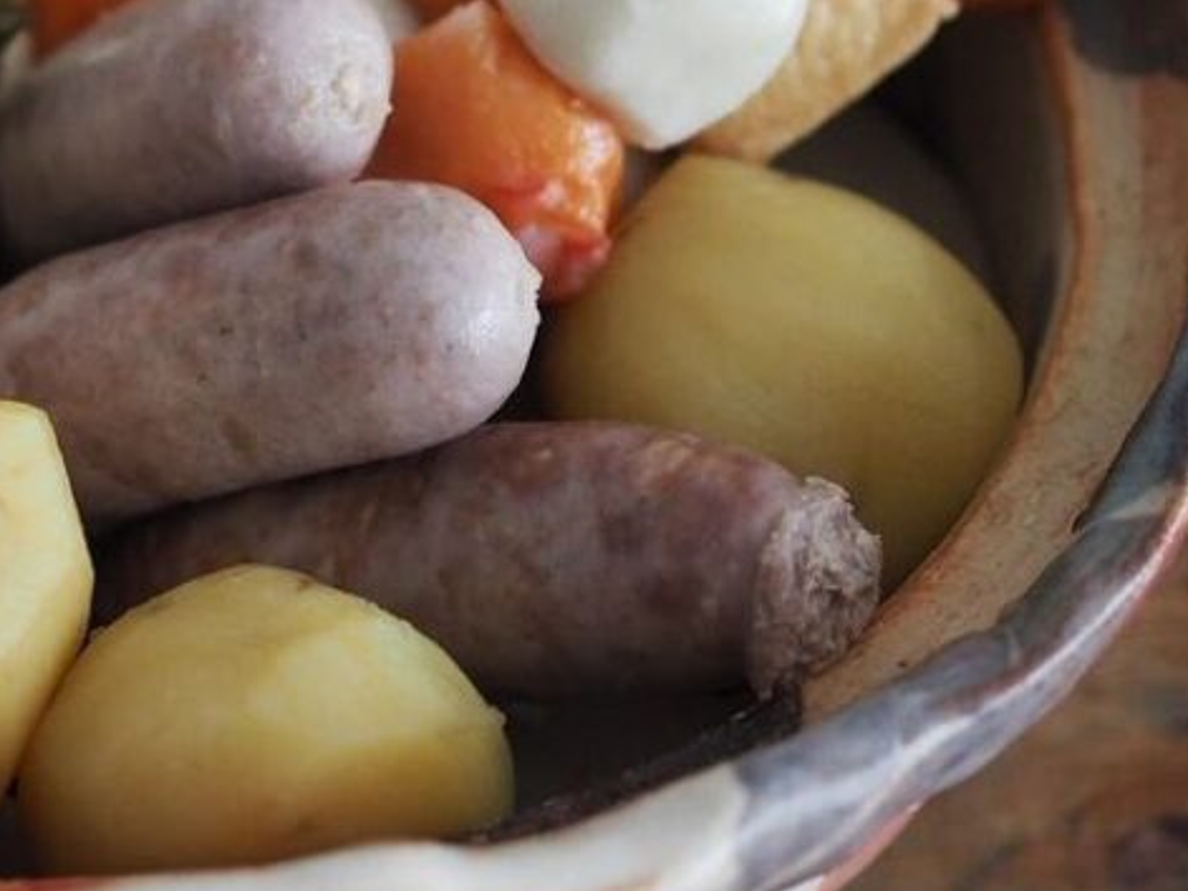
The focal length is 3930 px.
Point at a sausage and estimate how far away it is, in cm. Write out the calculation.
Pixel: (556, 554)
Endpoints: (107, 546), (873, 576)
Apparent span = √((873 - 107)² + (576 - 546)²) = 767 px
Real span ≈ 9.3 cm
Distance from the camera = focal length × real span / apparent span = 3930 × 9.3 / 767 = 47.7 cm
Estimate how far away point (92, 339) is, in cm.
49.2
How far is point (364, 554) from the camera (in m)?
0.49
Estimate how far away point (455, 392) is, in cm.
47.5
